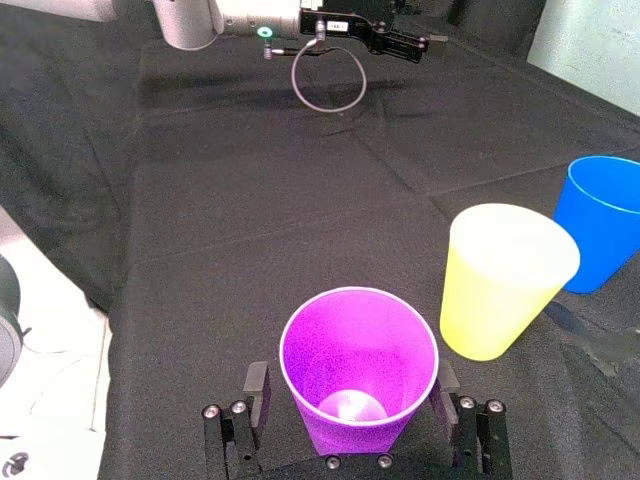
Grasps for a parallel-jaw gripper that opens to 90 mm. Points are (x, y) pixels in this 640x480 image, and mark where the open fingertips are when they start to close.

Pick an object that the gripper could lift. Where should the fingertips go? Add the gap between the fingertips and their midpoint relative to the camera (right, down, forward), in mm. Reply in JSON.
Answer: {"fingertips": [[425, 252], [576, 315]], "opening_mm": 85, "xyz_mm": [98, 20, 223]}

